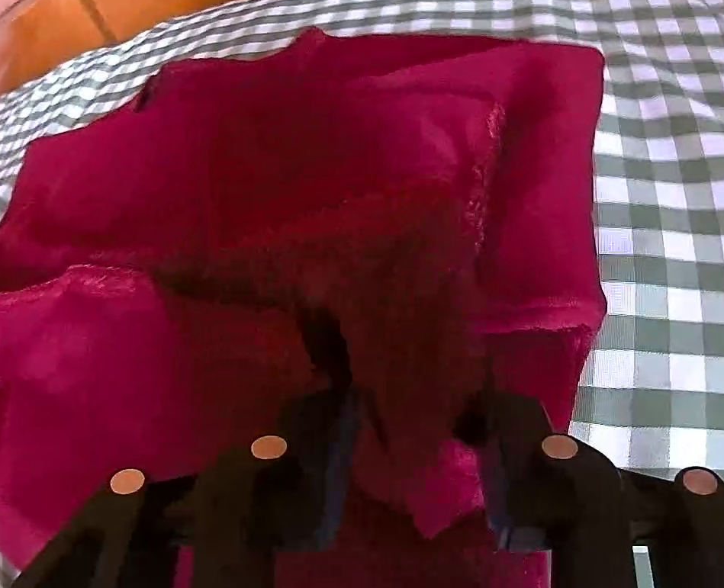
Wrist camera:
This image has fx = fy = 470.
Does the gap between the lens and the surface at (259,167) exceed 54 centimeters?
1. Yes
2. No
2
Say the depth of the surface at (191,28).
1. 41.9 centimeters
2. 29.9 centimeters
1
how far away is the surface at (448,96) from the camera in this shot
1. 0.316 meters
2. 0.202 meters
2
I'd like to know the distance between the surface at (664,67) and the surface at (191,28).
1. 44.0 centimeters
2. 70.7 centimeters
1
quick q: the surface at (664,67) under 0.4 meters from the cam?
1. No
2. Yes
2
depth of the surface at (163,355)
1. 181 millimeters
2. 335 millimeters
1
